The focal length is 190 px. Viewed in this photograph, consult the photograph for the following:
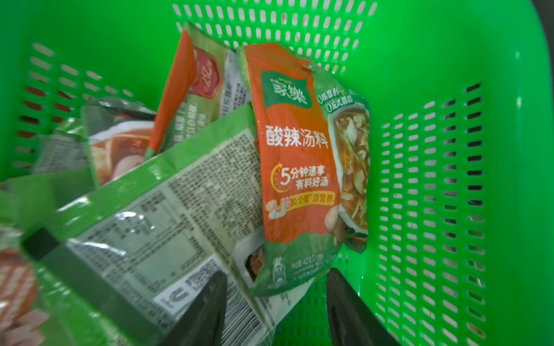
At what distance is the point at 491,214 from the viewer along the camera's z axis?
0.311ft

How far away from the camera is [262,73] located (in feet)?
0.362

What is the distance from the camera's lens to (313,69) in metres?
0.148

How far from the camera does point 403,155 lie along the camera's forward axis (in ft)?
0.479

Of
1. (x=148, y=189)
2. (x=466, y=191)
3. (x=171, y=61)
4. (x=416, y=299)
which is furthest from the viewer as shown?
(x=171, y=61)

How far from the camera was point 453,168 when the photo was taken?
4.43 inches

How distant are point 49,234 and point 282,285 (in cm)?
10.0

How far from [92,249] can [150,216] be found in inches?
0.85

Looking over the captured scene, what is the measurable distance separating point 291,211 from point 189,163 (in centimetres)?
5.7

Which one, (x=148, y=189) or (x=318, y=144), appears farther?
(x=318, y=144)

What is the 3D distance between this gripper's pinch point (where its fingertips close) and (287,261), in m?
0.014

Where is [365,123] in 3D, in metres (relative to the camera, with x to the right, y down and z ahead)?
(0.076, -0.035, 0.162)

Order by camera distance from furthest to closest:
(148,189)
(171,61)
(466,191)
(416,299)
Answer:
(171,61)
(416,299)
(466,191)
(148,189)

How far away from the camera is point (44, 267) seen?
0.224ft

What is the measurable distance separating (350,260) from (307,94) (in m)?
0.138

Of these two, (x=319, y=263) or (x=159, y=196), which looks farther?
(x=319, y=263)

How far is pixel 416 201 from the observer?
0.440 feet

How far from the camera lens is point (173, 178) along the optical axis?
0.278 feet

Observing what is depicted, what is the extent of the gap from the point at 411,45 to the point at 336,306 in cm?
15.3

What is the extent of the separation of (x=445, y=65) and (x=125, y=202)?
181 mm

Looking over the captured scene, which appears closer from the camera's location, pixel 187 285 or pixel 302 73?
pixel 187 285

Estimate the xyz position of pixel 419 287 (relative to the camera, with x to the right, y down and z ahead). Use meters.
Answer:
(0.096, 0.073, 0.128)

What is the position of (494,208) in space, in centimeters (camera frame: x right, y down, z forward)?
(10.7, 1.8, 9.4)

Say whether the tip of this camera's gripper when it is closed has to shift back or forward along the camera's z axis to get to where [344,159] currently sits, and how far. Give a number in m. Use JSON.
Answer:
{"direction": "forward", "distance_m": 0.033}

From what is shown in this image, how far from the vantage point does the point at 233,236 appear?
104 mm

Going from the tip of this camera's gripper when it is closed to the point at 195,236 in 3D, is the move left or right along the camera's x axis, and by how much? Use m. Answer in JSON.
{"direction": "left", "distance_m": 0.038}

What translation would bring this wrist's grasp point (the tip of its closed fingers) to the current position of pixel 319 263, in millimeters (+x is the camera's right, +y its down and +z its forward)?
(28, 4, 25)
